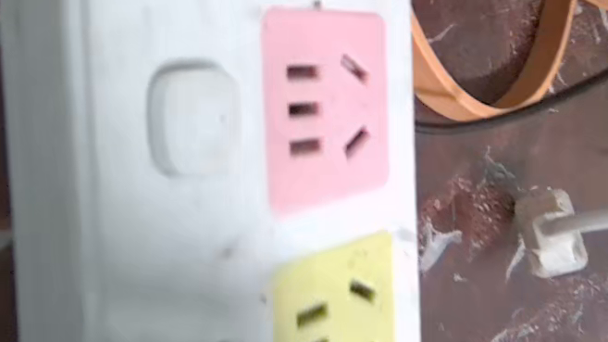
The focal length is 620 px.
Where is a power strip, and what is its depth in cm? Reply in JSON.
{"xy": [197, 92], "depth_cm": 9.6}
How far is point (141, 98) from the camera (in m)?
0.09
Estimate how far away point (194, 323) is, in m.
0.10
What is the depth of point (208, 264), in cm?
9.9
